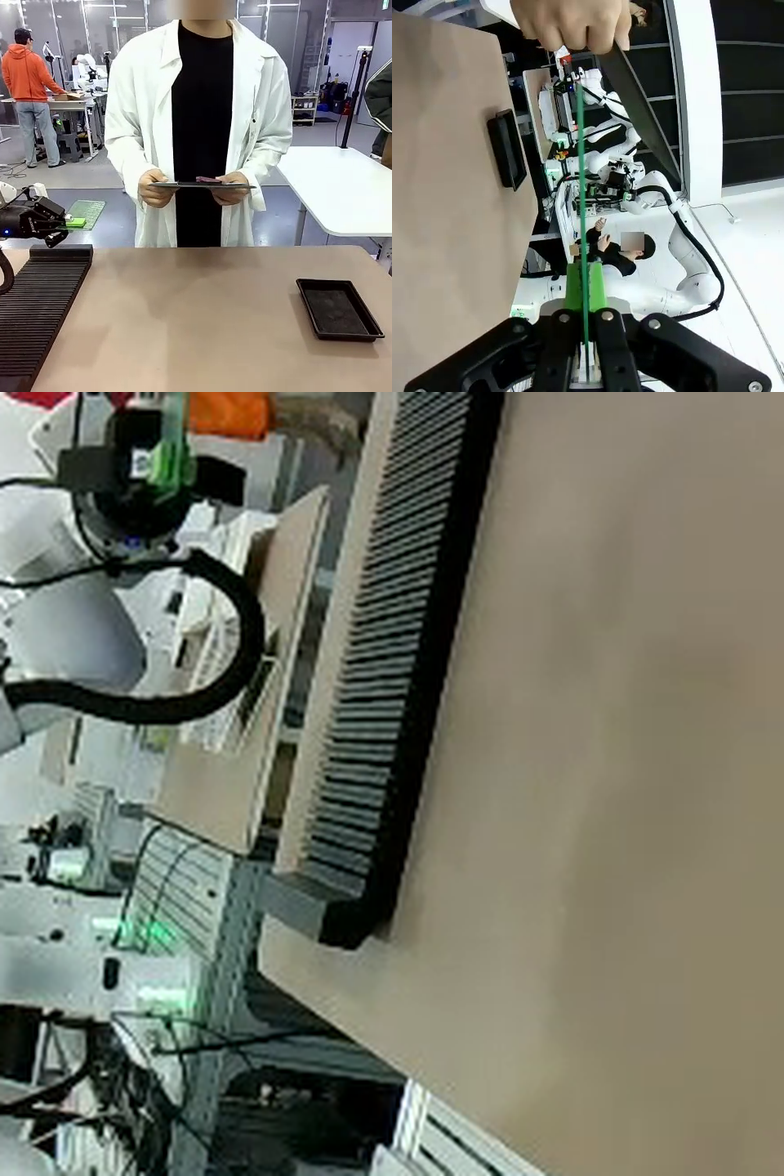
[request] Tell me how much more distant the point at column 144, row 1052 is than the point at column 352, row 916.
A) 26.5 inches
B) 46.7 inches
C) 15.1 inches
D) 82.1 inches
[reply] B
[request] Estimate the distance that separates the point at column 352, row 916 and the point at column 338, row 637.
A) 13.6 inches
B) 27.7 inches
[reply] A
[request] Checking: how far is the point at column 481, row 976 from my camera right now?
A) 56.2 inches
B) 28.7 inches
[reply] B
